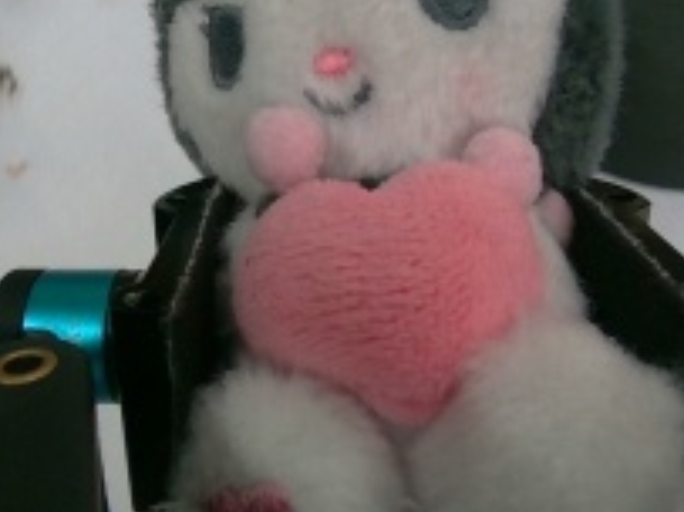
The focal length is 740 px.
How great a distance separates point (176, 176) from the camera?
0.306m

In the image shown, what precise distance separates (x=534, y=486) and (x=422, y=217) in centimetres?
2.5

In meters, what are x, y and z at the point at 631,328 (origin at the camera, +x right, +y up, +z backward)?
(0.032, -0.008, -0.083)

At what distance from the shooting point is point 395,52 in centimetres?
7.5

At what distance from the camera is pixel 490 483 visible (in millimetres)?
63

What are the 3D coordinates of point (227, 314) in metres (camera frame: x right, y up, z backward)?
(-0.013, -0.006, -0.080)

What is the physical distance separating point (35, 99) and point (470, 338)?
0.324 m

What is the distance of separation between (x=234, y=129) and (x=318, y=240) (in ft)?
0.065

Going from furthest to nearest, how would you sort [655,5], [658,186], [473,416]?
[655,5]
[658,186]
[473,416]

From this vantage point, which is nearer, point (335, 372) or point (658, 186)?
point (335, 372)

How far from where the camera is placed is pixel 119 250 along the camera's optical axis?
29.7cm

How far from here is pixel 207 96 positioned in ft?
0.268

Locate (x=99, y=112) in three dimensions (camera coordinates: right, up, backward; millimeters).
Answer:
(-111, 66, -328)

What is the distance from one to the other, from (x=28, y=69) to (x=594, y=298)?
0.333 meters

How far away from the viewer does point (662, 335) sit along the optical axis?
7.9 centimetres

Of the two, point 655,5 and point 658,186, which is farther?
point 655,5

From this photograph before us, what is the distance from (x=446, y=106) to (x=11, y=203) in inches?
11.26

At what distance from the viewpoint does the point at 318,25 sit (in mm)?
75

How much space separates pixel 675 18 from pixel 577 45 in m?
0.246

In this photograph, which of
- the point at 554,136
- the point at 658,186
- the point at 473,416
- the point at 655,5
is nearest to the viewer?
the point at 473,416

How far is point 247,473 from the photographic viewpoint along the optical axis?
0.070m

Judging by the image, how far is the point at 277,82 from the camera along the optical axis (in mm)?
78

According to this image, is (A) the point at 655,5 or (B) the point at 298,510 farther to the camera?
(A) the point at 655,5
